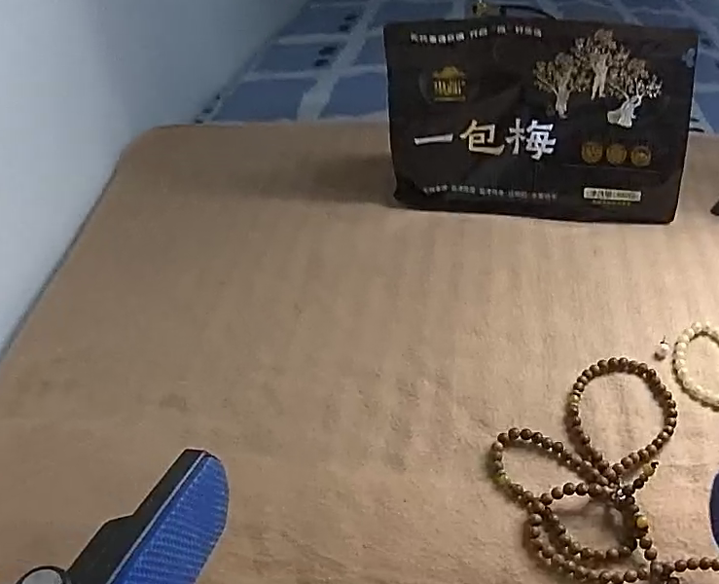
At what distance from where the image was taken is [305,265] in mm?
449

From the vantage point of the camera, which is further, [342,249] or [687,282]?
[342,249]

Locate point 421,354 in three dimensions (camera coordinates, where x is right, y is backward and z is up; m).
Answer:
(0.039, -0.373, -0.039)

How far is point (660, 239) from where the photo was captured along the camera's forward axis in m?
0.426

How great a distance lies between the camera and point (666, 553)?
25.2cm

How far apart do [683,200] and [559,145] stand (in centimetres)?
13.4

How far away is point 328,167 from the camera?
54.2 centimetres

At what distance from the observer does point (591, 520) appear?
10.80 inches

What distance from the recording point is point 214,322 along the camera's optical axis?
0.414 m

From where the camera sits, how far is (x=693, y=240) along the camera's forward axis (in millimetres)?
421

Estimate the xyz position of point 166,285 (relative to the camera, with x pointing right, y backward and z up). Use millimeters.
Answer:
(-150, -449, 5)

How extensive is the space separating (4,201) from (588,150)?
18.41 inches

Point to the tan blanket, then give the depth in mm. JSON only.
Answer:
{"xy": [315, 358], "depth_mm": 380}

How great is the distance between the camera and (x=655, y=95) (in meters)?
0.393

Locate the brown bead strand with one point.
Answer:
[586, 505]

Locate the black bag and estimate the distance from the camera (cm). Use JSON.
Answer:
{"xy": [539, 121], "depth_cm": 43.2}

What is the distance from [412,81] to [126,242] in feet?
0.898

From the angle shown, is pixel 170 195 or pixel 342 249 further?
pixel 170 195

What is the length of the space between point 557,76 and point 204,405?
336mm
